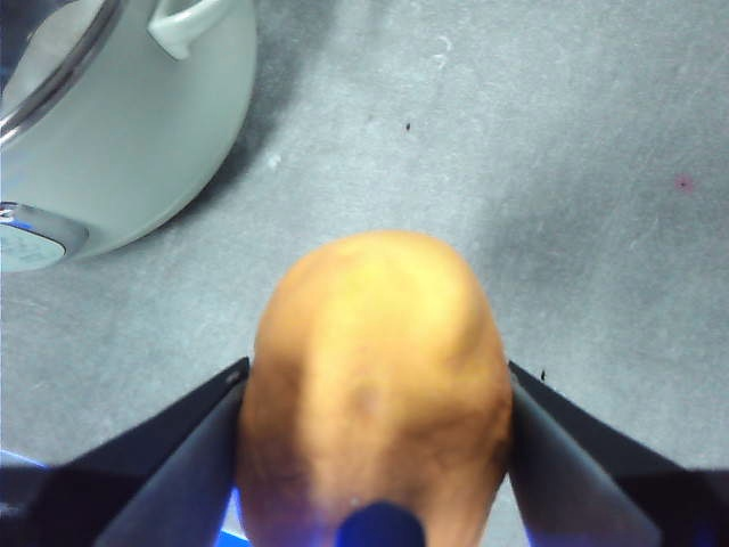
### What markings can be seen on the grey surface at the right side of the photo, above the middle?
A small pinkish-red spot

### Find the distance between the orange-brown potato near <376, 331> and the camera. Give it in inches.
3.6

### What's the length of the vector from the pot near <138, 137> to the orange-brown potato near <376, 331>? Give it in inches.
7.7

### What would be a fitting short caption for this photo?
Gripper holding a rounded orange-brown object

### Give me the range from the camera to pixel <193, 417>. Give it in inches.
3.7

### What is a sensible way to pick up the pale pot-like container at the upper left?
Grasp it by its handle and keep it level so nothing inside spills.

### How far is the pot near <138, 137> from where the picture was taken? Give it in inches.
9.4

